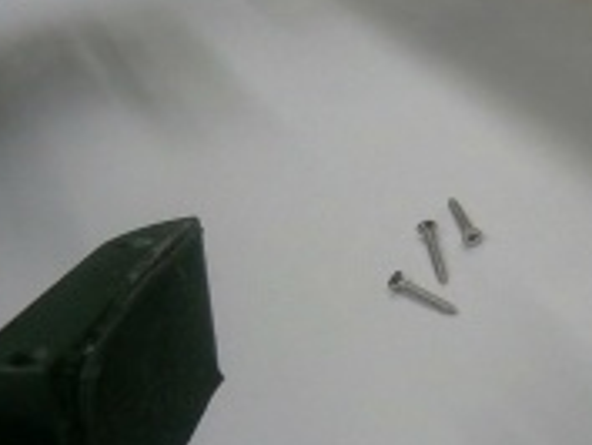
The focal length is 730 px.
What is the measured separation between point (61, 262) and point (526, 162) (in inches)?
7.42

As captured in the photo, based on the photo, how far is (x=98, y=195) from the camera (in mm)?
339

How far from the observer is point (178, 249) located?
0.095 metres

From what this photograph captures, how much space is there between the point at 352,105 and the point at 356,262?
0.093m

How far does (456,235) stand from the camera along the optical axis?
23.9 cm

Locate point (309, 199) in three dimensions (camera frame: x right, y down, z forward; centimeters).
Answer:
(0.6, -0.9, 28.2)

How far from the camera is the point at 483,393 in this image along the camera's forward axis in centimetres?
19.3

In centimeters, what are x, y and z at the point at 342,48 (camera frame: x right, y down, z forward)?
(2.3, -8.2, 35.2)

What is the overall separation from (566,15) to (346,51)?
0.102m

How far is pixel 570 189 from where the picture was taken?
0.767 feet

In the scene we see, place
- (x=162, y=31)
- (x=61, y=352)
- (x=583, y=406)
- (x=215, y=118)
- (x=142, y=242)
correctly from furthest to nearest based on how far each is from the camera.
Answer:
1. (x=162, y=31)
2. (x=215, y=118)
3. (x=583, y=406)
4. (x=142, y=242)
5. (x=61, y=352)

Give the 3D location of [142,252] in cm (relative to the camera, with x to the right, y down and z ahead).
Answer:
(-1.8, 0.4, 9.3)

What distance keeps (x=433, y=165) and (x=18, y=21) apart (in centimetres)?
35.1

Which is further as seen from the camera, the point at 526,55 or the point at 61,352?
the point at 526,55

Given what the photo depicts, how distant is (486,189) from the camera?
0.816ft

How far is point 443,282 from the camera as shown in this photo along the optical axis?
8.90 inches

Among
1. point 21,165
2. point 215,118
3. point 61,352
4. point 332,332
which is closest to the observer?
point 61,352

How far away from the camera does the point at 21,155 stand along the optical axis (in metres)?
0.391

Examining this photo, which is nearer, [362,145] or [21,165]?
[362,145]

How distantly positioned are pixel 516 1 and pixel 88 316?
297 mm

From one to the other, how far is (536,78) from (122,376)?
0.798ft

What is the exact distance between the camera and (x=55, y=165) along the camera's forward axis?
0.372 metres

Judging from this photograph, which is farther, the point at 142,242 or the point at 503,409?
the point at 503,409
